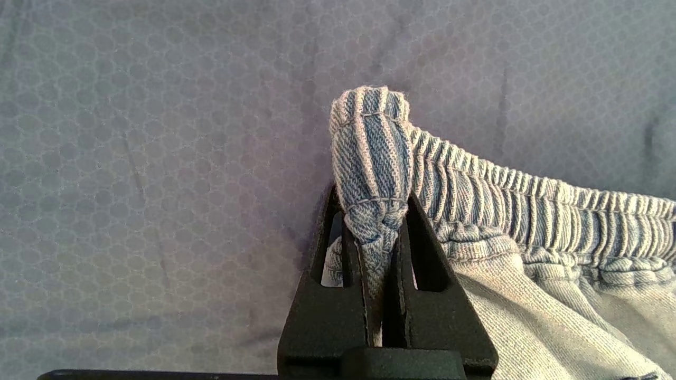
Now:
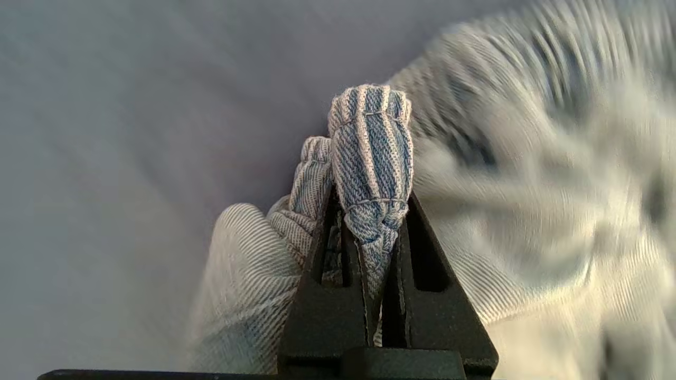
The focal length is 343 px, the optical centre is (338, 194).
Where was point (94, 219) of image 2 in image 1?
[252, 341]
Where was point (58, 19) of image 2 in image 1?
[255, 182]
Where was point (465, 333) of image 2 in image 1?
on the gripper
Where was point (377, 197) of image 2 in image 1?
moved
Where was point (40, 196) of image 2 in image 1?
[215, 320]
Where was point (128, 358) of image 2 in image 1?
out of view
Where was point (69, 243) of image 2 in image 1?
[229, 361]
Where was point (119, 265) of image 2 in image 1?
out of view
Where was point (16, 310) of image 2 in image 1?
out of view
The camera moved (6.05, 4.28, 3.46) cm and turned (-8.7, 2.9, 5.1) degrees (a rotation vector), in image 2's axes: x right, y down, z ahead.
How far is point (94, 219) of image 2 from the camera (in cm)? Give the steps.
In image 1: (252, 341)
Lens distortion: small
With the camera's turn undone = (252, 341) rotated by (8.7, -2.9, -5.1) degrees = (249, 292)
Disparity in x = 249 - 94 = 155 px
Pixels from centre = 249 - 338 = -89 px
Depth = (focal length * move right - pixels from centre * move ahead) / disparity = (343 * 6.05 - (-89) * 3.46) / 155 = (2075.15 - (-307.94)) / 155 = 2383.09 / 155 = 15.4 cm
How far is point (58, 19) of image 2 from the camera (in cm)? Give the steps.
In image 1: (255, 182)
Lens distortion: small
With the camera's turn undone = (255, 182) rotated by (8.7, -2.9, -5.1) degrees = (232, 137)
Disparity in x = 232 - 58 = 174 px
Pixels from centre = 232 - 338 = -106 px
Depth = (focal length * move right - pixels from centre * move ahead) / disparity = (343 * 6.05 - (-106) * 3.46) / 174 = (2075.15 - (-366.76)) / 174 = 2441.91 / 174 = 14.0 cm
